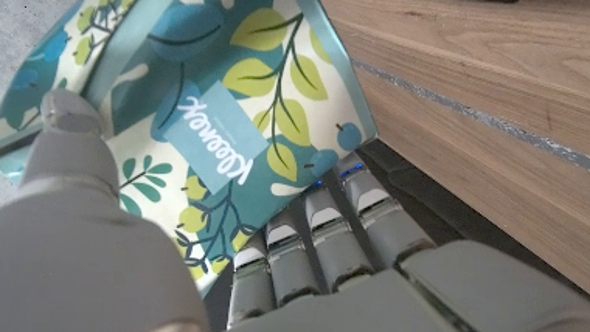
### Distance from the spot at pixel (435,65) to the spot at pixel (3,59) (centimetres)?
92.1 centimetres

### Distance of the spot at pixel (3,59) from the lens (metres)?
0.820 metres

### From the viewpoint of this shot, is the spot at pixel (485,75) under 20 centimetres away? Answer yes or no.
No

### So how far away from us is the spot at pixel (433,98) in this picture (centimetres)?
49.9 centimetres

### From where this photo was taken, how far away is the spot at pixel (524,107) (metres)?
0.346 metres

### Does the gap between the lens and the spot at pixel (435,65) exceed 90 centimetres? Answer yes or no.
No

